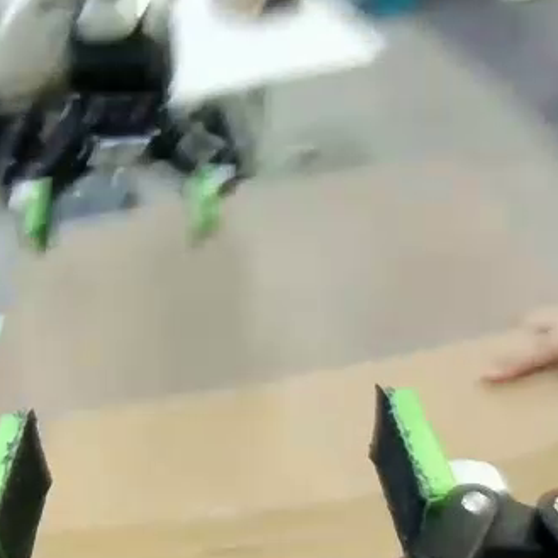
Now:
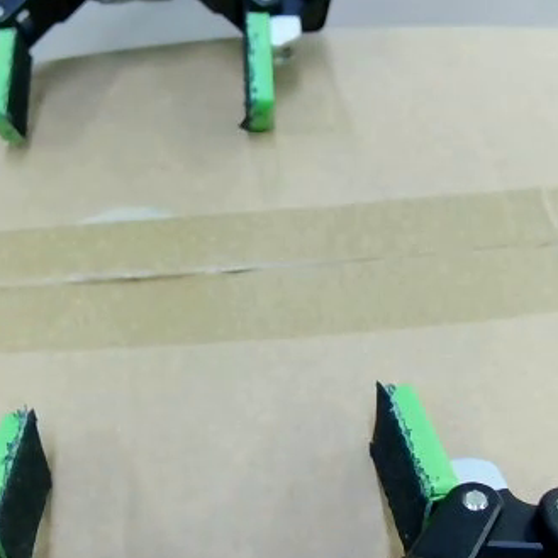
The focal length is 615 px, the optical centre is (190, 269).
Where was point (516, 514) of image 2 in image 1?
on the gripper
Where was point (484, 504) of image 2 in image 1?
on the gripper
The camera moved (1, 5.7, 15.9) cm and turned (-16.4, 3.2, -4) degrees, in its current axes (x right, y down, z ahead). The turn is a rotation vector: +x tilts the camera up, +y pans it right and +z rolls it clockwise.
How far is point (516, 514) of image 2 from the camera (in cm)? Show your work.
Match in image 1: it moves with the camera, so can't triangulate
Depth ≈ 8.7 cm
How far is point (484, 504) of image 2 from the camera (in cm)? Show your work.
Match in image 1: it moves with the camera, so can't triangulate
Depth ≈ 8.6 cm
